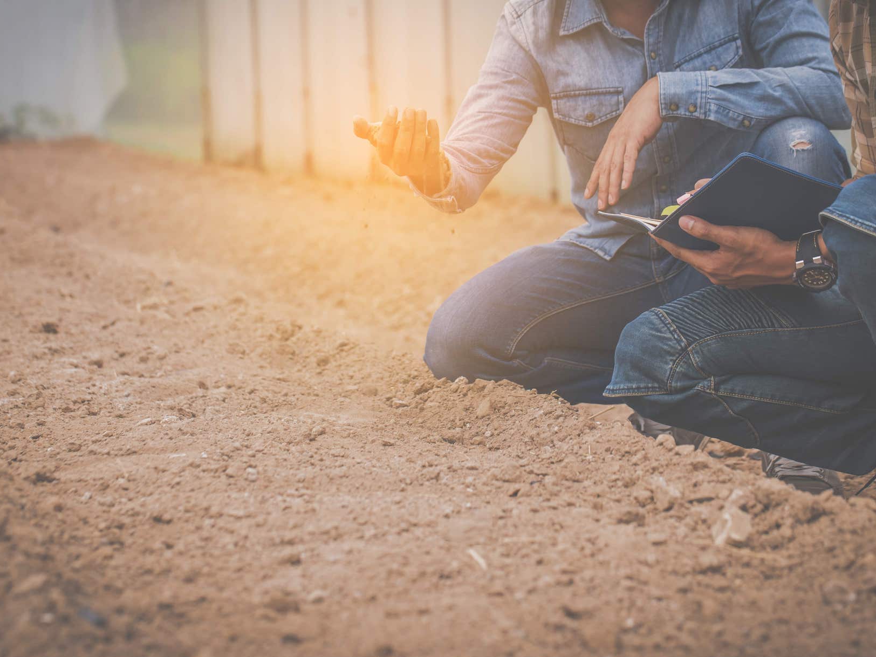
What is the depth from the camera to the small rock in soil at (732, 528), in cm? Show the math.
Edges: (712, 528), (752, 528)
True size across the view ≈ 5.4 cm
Apparent size = 752 - 712 = 40 px
Focal length ≈ 2680 px
Distance from the camera = focal length * true size / apparent size = 2680 * 5.4 / 40 = 361.8 cm
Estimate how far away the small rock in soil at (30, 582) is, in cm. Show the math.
Edges: (12, 593), (47, 575)
True size across the view ≈ 4.9 cm
Apparent size = sqrt((47 - 12)^2 + (593 - 575)^2) = 39 px
Distance from the camera = focal length * true size / apparent size = 2680 * 4.9 / 39 = 336.7 cm
